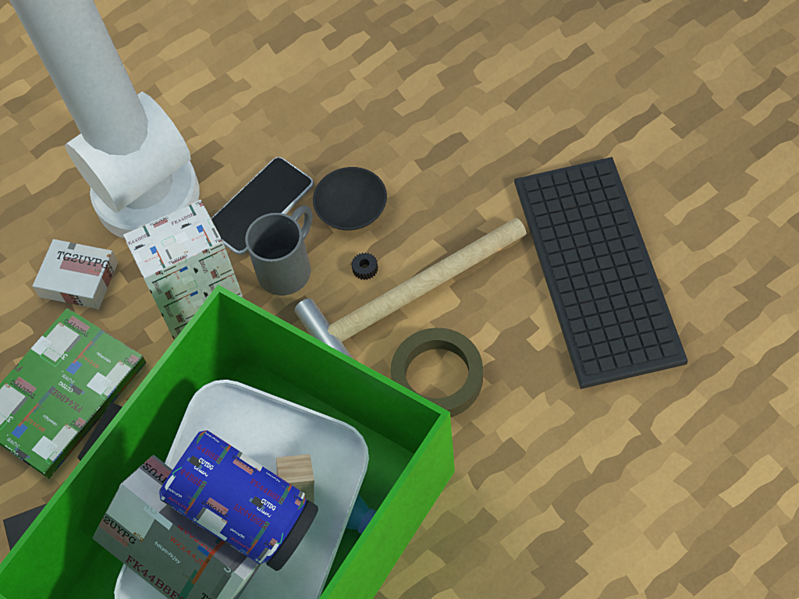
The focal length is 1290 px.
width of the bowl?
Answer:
around 0.3 ft
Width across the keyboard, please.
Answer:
around 0.4 ft
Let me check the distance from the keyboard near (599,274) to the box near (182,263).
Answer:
around 1.7 ft
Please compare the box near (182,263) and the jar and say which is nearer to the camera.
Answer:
the jar
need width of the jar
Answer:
around 0.3 ft
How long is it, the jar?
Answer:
around 0.5 ft
